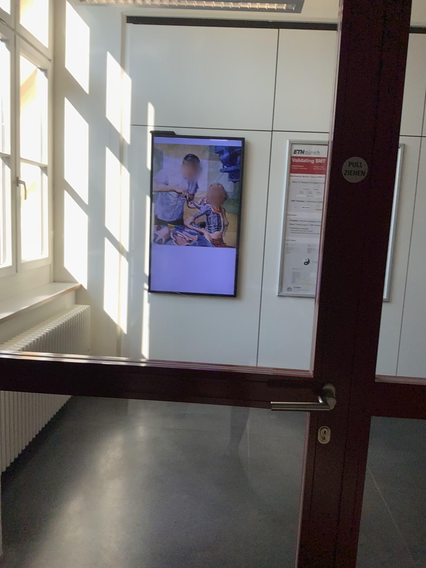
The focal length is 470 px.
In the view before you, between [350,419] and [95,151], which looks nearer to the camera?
[350,419]

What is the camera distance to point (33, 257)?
344 centimetres

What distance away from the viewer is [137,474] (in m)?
2.69

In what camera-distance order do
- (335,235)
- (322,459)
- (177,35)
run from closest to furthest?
1. (335,235)
2. (322,459)
3. (177,35)

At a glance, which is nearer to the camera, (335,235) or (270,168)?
(335,235)

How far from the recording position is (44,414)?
109 inches

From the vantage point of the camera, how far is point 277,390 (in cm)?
118

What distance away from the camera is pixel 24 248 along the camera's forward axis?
3303mm

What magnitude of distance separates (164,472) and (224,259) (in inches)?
68.1

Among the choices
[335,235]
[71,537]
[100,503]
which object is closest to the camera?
[335,235]

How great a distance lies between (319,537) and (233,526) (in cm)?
118

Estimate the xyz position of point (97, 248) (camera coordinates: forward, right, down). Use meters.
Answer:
(3.89, -0.95, -0.28)

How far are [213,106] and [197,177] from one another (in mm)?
556

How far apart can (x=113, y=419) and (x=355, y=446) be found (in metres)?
2.49

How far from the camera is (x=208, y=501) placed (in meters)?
2.48

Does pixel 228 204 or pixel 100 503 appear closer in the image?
pixel 100 503

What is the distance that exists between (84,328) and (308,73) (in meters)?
2.69

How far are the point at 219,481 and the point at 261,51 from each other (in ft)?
10.0

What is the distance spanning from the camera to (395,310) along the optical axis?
3842mm

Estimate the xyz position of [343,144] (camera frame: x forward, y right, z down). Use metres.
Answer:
(1.12, 0.31, -0.33)

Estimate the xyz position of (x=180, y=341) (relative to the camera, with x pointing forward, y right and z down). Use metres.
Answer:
(3.96, -0.29, 0.50)

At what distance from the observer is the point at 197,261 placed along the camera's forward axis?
3.83 metres

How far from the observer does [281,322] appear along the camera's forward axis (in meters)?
3.91
